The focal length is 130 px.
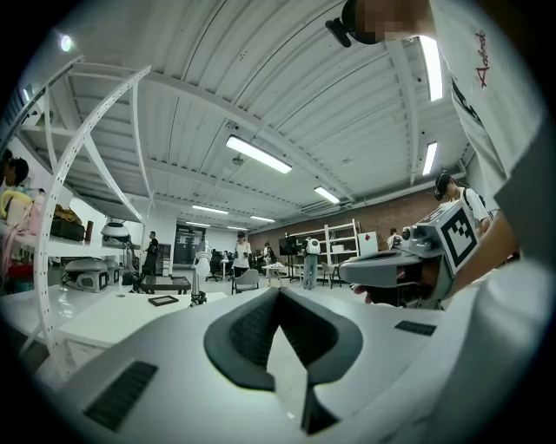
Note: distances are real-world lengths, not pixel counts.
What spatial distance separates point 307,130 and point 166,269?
5955 mm

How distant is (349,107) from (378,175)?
2.331 metres

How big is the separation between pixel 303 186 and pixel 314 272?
2455mm

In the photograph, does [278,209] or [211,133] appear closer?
[211,133]

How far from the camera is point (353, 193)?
3.972 metres

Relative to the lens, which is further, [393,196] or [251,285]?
[393,196]

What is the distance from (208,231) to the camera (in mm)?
5420

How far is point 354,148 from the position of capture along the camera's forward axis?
2.131 metres

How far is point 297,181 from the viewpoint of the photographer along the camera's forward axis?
11.090 ft

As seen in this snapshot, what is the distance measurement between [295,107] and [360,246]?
3831 mm

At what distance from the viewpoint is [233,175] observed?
3022 millimetres

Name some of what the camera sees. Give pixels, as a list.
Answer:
- lamp (198, 277)

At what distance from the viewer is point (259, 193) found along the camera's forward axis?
152.33 inches

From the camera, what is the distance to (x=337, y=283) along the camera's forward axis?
12.111 feet

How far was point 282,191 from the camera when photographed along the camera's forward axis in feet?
12.715

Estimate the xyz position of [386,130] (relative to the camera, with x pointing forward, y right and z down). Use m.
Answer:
(1.601, 1.906, -1.551)

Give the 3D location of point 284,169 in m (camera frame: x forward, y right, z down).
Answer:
(2.230, 0.150, -0.892)

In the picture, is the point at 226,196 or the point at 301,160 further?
the point at 226,196
